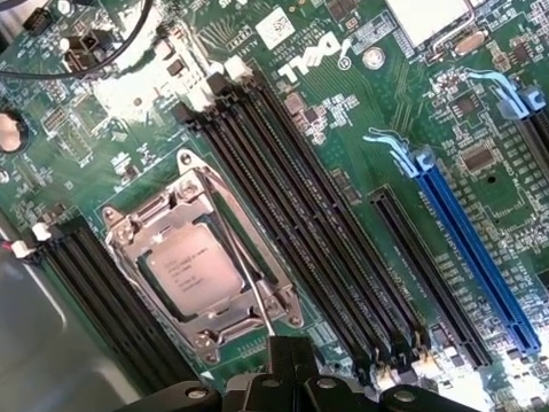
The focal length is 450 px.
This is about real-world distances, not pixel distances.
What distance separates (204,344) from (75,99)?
0.143m

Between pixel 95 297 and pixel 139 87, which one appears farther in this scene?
pixel 95 297

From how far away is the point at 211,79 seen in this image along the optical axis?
0.182 m

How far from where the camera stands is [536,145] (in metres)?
0.168

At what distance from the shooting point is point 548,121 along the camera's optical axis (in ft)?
0.541

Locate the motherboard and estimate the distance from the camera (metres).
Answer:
(381, 119), 0.188 metres

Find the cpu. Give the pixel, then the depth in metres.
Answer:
(189, 273), 0.224 metres

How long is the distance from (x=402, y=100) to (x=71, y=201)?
0.576 feet

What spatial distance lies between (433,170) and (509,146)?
0.101 feet

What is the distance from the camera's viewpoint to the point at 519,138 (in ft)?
0.583

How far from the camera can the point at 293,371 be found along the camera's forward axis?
0.123 m

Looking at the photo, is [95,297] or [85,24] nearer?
[85,24]

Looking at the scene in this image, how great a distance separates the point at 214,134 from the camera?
0.202 meters

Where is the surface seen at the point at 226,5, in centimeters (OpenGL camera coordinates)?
(-2.0, 8.4, -19.1)

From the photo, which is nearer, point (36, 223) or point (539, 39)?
point (539, 39)

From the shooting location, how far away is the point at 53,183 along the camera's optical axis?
24.0cm

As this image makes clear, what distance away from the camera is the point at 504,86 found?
159 mm

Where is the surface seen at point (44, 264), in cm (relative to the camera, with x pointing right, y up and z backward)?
(-13.6, -3.4, -25.7)
